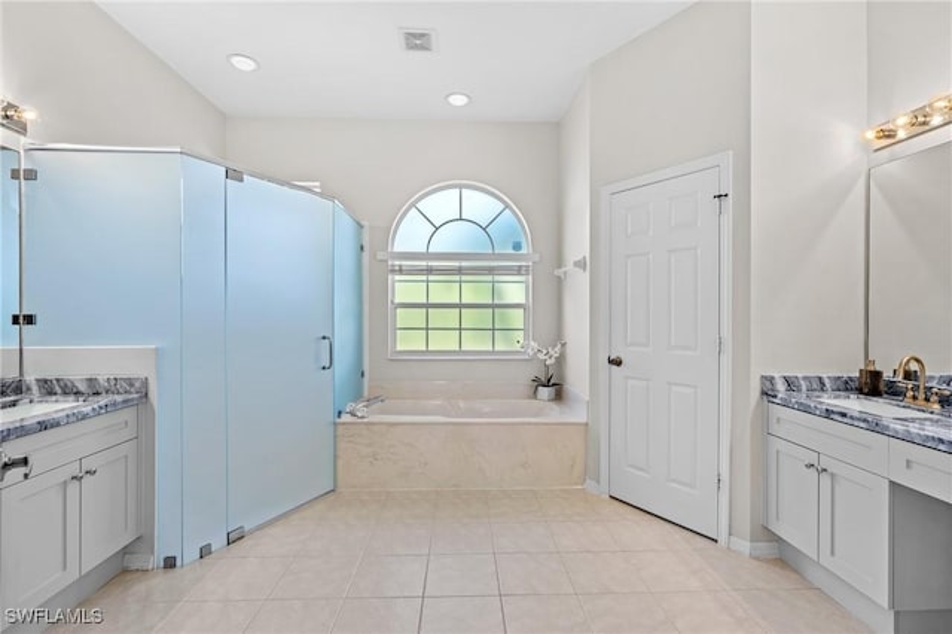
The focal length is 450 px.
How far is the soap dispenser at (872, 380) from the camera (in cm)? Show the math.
Opposite edges: (870, 359), (870, 396)
True size ≈ 18.0 cm
Size in the image = 396 - 359 = 37 px
Distance from the camera = focal length × true size / size in the image = 450 × 18.0 / 37 = 218.9 cm
